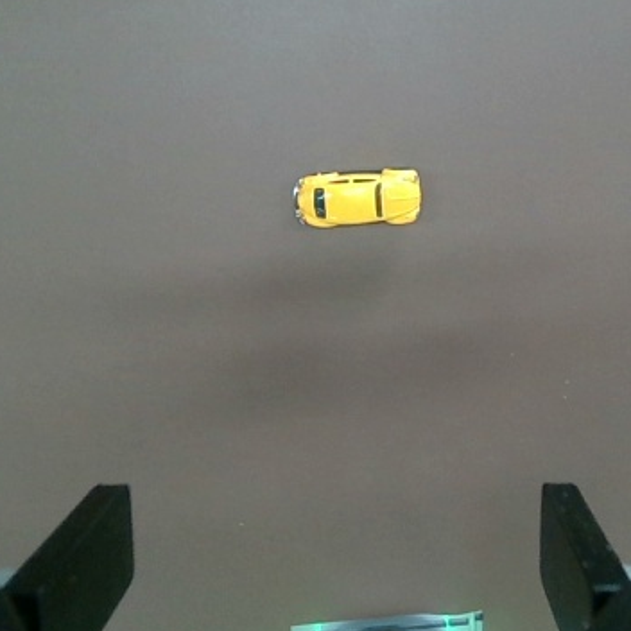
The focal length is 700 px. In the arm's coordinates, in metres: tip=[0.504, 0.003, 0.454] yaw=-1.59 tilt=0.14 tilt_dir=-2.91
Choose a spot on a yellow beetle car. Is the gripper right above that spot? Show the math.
Yellow beetle car: pixel (334, 198)
Going straight down, the gripper lands at: (351, 191)
Gap right in the image ≈ -0.014 m
Gap up in the image ≈ -0.005 m
Image right, in the arm's axes = (cos(yaw), sin(yaw)) = (cos(-1.59), sin(-1.59)) = (-0.019, -1.000)
Image up, in the arm's axes = (-sin(yaw), cos(yaw)) = (1.000, -0.019)
Move = gap right × image right + gap up × image up = -0.014 × (-0.019, -1.000) + (-0.005) × (1.000, -0.019) = (-0.005, 0.014) m
Target = tip + move = (0.504, 0.003) + (-0.005, 0.014) = (0.499, 0.017) m
Distance to move = √((-0.005)² + 0.014²) = 0.015 m
Lined up (within 0.02 m)? 0.015 < 0.02, so yes
